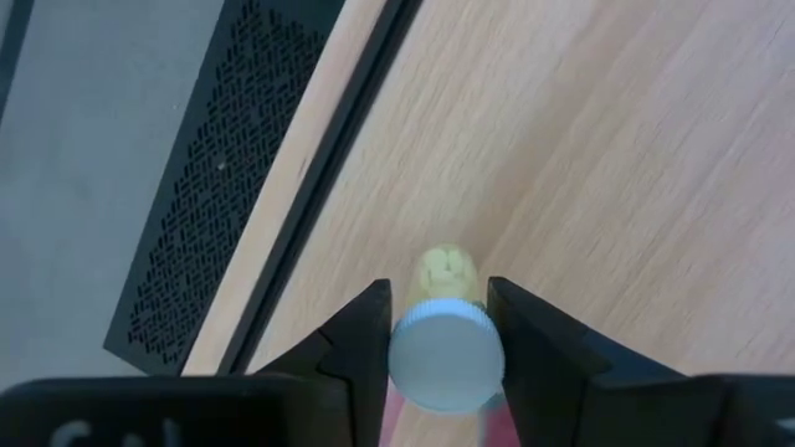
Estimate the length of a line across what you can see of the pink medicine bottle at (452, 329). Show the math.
Real span ≈ 2.2 cm
Edge pixels: (394, 329), (496, 329)
Span in the image = 496 − 394 = 102 px
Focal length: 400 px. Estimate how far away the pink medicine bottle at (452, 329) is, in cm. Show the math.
Distance from the camera = focal length × real span / span in the image = 400 × 2.2 / 102 = 8.6 cm
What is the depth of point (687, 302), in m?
0.141
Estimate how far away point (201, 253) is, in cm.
52.8
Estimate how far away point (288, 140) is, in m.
0.205
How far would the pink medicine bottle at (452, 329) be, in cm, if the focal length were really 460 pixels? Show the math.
Distance from the camera = focal length × real span / span in the image = 460 × 2.2 / 102 = 9.9 cm
